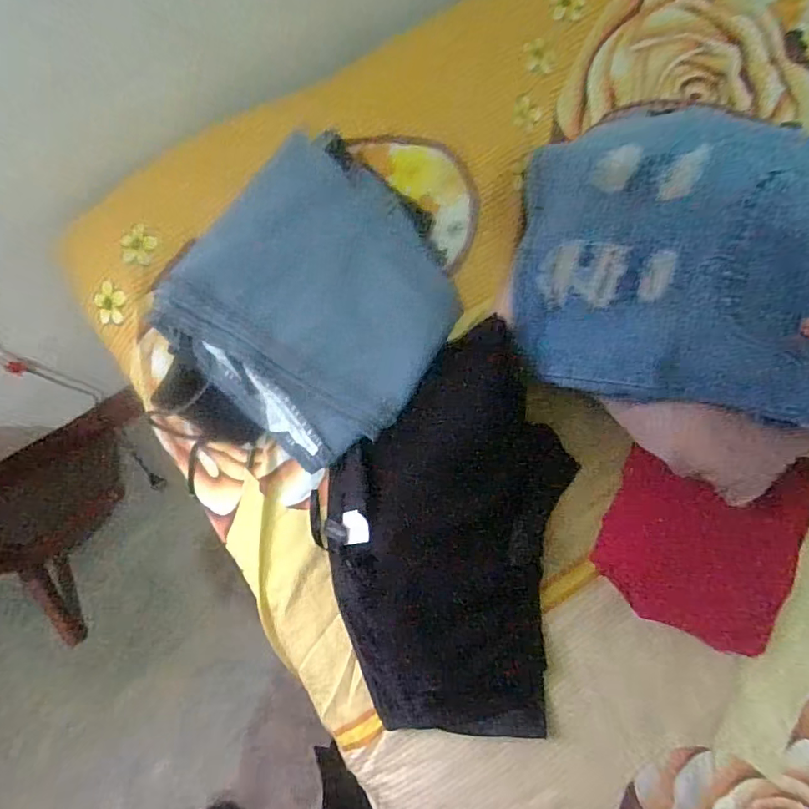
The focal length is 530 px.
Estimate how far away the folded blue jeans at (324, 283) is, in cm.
49.7
